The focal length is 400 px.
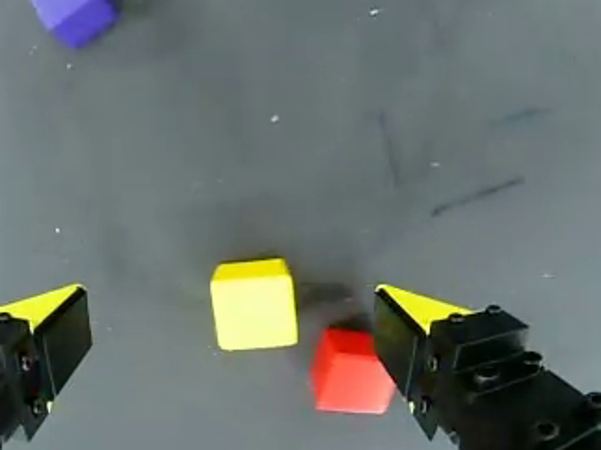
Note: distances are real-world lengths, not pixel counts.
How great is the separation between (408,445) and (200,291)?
0.492 feet

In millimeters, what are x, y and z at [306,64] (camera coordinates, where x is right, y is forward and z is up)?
(4, 172, 74)

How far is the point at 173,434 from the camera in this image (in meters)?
0.186

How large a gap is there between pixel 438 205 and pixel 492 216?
33 mm

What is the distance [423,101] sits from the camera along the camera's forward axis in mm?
179

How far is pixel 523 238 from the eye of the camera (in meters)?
0.192

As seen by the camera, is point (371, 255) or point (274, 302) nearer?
point (274, 302)

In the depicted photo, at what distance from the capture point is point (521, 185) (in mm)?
189

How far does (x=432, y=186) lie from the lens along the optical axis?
184mm

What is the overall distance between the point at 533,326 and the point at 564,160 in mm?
96

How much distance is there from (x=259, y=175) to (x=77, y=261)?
0.328 ft

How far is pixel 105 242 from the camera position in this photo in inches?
6.78

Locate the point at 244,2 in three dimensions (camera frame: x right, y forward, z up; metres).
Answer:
(-0.025, 0.166, 0.106)

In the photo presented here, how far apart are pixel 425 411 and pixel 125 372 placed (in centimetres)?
15.7

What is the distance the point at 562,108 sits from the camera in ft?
0.615

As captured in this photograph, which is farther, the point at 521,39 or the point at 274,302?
the point at 521,39

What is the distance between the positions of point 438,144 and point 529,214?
2.73 inches

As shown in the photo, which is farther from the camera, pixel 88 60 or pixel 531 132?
pixel 531 132

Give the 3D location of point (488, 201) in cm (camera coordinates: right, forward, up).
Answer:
(9.7, 18.7, 0.8)

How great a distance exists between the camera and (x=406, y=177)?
18.2 cm

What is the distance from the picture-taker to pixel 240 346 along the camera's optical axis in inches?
5.93
